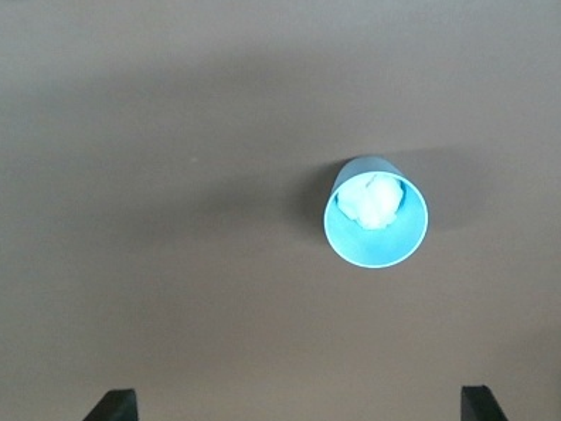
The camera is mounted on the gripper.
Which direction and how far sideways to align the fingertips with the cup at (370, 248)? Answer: Roughly 40 mm to the right for the cup at (370, 248).
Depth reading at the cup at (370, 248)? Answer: The cup at (370, 248) sits about 441 mm away.
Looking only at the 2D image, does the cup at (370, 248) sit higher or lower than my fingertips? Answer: The cup at (370, 248) is higher in the 2D image.
